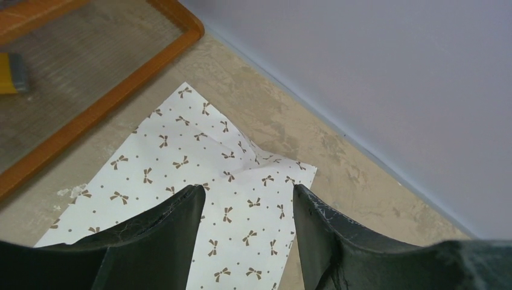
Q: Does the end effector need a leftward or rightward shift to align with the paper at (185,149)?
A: The answer is left.
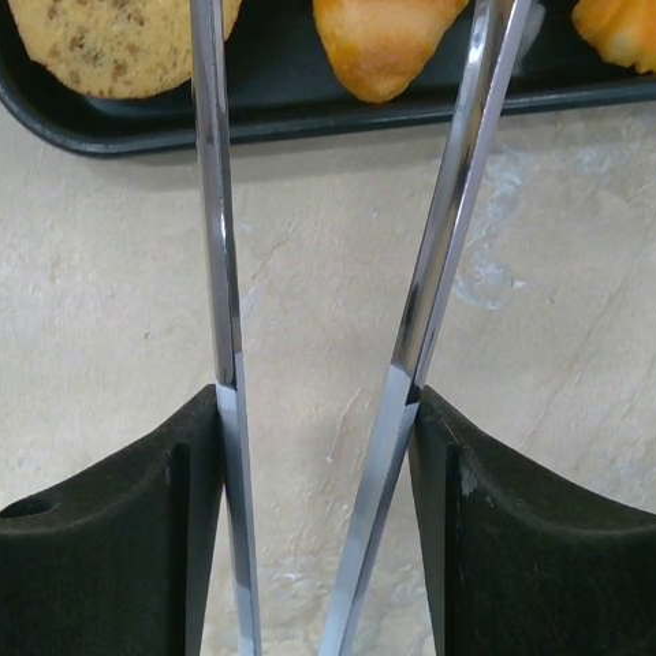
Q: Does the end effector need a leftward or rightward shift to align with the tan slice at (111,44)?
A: The answer is left.
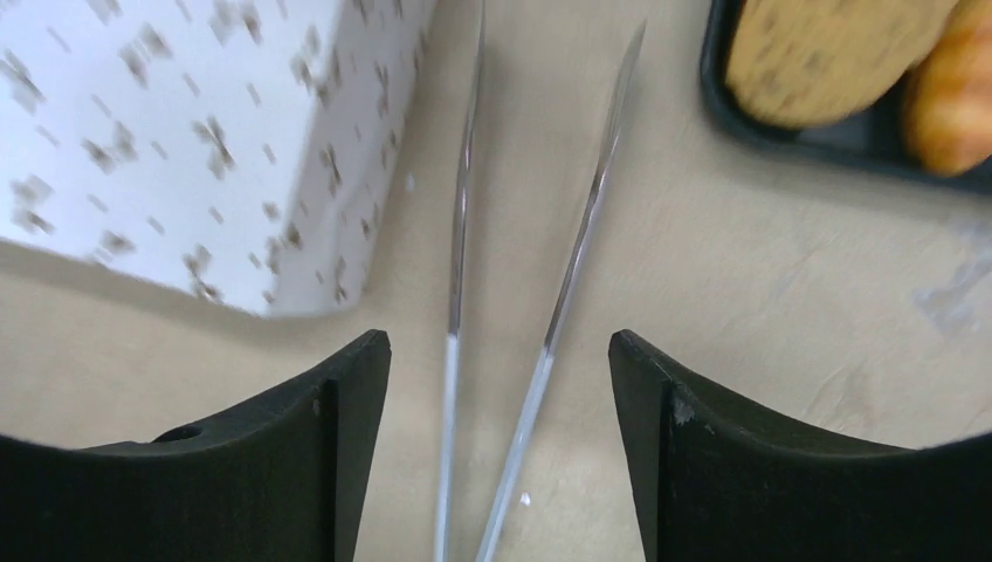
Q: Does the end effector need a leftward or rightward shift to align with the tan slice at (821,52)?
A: The answer is right.
